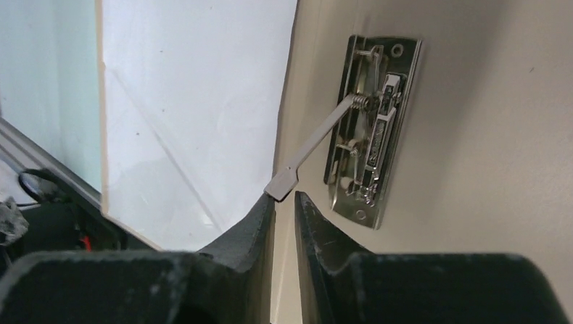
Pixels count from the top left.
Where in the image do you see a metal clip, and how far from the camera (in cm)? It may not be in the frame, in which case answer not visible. x=372, y=133, 16.0 centimetres
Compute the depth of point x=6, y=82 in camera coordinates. 43.0 centimetres
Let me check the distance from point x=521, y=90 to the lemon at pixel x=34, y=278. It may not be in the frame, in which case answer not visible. not visible
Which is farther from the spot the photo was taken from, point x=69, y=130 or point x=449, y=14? point x=69, y=130
